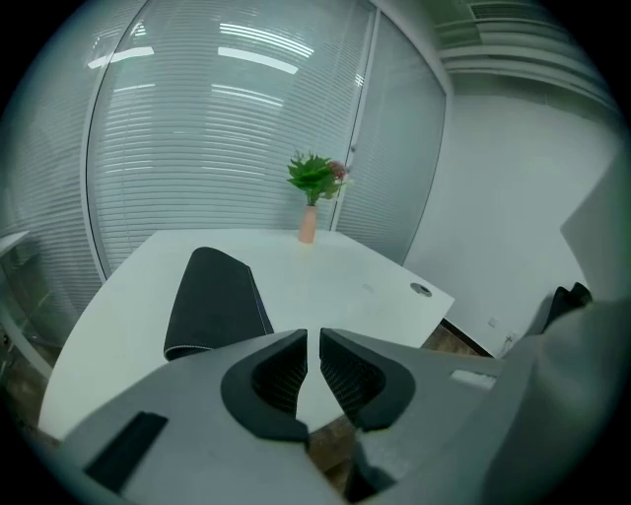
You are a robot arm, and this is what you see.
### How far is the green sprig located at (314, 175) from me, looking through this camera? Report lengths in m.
approximately 0.394 m

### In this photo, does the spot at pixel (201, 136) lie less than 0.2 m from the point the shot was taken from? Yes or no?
no

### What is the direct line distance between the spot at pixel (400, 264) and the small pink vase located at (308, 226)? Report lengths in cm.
approximately 144.4 cm

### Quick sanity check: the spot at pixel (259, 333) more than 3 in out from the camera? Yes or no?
yes

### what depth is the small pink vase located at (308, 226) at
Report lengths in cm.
approximately 52.6 cm

